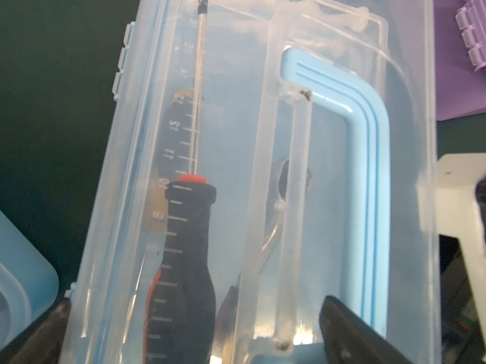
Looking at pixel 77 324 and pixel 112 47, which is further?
pixel 112 47

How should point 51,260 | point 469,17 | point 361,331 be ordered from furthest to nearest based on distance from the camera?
1. point 469,17
2. point 51,260
3. point 361,331

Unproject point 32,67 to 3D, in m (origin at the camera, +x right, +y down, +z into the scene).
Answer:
(-0.169, -0.087, 0.171)

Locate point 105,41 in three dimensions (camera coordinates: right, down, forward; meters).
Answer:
(-0.118, -0.114, 0.192)

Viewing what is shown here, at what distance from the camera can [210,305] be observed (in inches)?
3.77

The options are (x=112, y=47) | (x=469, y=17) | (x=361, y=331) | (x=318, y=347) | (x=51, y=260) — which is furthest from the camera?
(x=469, y=17)

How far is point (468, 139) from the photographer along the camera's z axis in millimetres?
305

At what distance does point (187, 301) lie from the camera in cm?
9.0

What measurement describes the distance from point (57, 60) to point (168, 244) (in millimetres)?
185

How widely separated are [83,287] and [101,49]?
0.597ft

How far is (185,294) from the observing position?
0.299 ft

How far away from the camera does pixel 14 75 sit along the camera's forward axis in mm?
165

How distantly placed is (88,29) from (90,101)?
61 millimetres

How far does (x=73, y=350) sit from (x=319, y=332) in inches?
5.56

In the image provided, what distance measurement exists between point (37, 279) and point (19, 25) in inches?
7.52

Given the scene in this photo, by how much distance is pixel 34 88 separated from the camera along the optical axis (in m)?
0.170

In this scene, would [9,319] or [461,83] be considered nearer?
[9,319]

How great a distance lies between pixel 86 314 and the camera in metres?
0.096

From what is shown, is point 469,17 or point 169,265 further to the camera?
point 469,17

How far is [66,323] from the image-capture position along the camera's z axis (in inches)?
3.09

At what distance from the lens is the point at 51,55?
0.177m

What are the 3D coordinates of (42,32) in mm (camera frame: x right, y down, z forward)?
(-166, -117, 176)

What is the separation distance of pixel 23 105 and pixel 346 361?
24.6cm
